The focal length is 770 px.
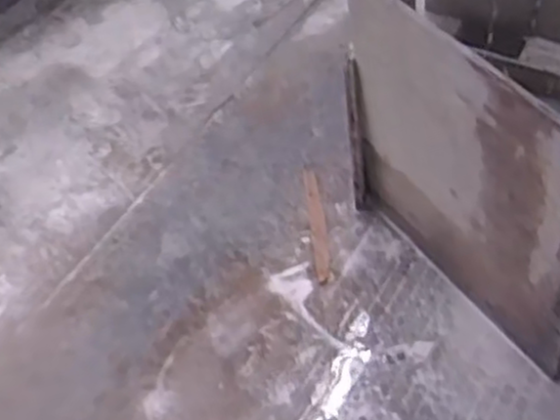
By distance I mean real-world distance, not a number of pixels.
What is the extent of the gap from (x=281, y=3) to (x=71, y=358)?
110.8 centimetres

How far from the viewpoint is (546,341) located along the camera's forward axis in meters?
1.298

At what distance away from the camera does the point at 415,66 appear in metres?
1.162

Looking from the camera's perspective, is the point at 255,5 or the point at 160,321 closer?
the point at 160,321

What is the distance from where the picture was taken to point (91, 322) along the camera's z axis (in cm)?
152.7

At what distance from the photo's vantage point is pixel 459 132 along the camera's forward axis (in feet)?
3.811

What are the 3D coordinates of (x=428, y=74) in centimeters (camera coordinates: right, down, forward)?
(22.4, -20.5, 114.5)

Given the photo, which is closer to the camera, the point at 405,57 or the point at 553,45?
the point at 405,57

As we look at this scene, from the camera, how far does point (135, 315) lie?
1.532 m

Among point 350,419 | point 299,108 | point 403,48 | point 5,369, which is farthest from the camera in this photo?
point 299,108

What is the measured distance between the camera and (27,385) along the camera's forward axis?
147.5cm

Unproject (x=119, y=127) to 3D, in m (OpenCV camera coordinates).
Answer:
(-0.377, -0.196, 1.886)

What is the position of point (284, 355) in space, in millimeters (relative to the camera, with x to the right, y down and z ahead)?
(10, 277, 1461)

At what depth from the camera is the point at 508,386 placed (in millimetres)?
1359

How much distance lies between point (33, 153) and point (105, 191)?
0.220 meters

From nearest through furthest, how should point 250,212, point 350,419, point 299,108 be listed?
point 350,419, point 250,212, point 299,108

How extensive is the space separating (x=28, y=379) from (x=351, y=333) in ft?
1.991

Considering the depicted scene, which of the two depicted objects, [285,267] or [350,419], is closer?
[350,419]

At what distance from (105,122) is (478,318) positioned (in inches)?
39.61

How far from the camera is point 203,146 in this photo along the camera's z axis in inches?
71.60

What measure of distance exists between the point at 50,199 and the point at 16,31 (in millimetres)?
605

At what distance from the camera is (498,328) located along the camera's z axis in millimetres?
1432

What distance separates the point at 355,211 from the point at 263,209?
7.82 inches
